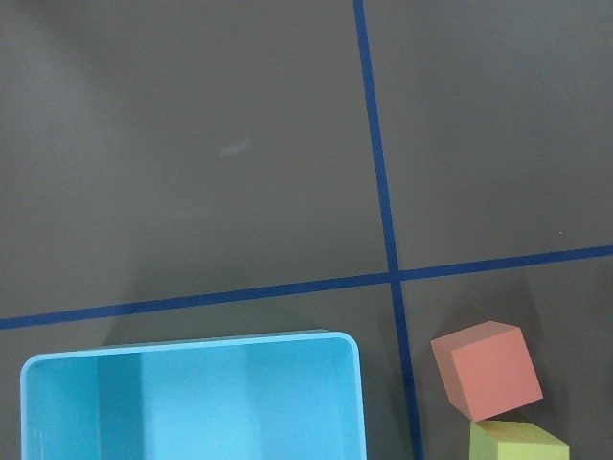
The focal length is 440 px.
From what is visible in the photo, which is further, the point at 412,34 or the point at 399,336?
the point at 412,34

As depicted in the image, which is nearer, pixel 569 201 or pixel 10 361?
pixel 10 361

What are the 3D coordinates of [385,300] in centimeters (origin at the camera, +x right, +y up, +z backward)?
(7.6, -6.6, -42.8)

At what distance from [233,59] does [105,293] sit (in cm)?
26.0

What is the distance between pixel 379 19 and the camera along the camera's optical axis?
45.5cm

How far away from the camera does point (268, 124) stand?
0.442 m

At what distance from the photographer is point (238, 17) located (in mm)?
451

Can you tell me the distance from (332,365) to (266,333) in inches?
2.73

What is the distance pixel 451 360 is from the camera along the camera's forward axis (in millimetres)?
374

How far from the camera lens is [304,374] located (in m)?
0.417

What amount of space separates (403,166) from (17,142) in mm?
380

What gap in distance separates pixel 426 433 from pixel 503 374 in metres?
0.101

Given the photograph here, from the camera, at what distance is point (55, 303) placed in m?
0.419

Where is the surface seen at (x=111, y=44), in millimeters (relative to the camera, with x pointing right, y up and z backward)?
(-195, 188, -445)

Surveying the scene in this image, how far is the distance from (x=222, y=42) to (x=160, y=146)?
0.122 meters

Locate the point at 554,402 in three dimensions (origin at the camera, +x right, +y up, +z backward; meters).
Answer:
(0.236, -0.163, -0.423)

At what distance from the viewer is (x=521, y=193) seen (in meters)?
0.442

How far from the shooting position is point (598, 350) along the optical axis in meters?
0.429

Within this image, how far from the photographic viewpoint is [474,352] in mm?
369

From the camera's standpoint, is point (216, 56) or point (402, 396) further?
point (216, 56)

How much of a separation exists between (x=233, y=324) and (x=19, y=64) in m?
0.335
